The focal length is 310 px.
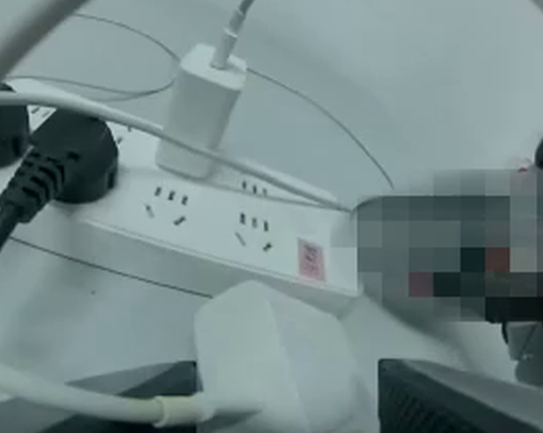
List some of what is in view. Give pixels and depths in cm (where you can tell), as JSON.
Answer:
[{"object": "power strip", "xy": [190, 238], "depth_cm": 13.7}, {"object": "white charger", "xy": [279, 365]}]

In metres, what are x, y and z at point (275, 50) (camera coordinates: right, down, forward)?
(0.007, -0.417, 0.725)

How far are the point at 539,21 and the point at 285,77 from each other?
95.4cm

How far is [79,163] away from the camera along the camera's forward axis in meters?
0.102

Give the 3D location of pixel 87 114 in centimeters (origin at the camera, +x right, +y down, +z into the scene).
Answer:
(-7.4, -4.1, 11.2)

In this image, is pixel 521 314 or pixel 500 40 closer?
pixel 521 314

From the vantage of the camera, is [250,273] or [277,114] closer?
[250,273]

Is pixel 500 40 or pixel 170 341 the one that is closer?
pixel 170 341

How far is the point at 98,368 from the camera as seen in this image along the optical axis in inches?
3.96

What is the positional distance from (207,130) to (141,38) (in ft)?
1.132

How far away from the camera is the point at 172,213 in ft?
0.461

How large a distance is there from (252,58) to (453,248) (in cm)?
51.8

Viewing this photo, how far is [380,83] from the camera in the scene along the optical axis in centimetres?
96.3

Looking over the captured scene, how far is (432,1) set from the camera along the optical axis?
783mm

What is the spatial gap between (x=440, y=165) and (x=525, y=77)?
0.448 m

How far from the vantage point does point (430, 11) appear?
2.630 feet

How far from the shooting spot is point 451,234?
0.142 metres

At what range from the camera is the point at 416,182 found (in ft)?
1.468
